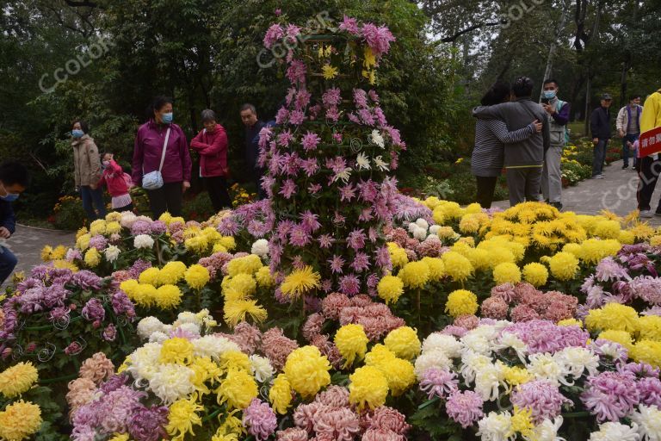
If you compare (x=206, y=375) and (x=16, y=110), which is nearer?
(x=206, y=375)

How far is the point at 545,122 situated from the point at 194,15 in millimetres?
8352

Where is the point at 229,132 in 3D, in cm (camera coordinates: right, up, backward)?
(-230, 201, -1125)

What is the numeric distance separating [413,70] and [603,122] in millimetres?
4299

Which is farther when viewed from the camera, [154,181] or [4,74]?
[4,74]

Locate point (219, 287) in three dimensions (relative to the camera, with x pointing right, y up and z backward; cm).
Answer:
(-77, -46, -343)

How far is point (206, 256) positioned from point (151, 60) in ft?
28.5

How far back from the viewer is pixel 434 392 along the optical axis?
178 centimetres

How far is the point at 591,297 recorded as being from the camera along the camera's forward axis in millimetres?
2539

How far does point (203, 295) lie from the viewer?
3.21 m

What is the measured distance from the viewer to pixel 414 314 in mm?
2787

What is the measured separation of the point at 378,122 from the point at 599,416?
1.71 metres

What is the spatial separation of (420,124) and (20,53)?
10817 mm

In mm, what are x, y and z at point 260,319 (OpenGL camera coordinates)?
(-367, -515, -2582)

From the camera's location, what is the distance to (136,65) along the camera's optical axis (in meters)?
11.0

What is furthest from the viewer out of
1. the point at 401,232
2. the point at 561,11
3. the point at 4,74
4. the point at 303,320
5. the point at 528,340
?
the point at 561,11

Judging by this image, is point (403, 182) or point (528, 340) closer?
point (528, 340)

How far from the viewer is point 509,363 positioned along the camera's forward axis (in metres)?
1.85

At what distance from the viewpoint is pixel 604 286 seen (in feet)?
8.57

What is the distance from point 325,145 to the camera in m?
2.54

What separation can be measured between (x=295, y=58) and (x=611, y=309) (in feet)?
6.36

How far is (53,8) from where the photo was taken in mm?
18219

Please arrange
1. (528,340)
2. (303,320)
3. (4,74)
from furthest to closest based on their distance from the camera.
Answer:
(4,74), (303,320), (528,340)
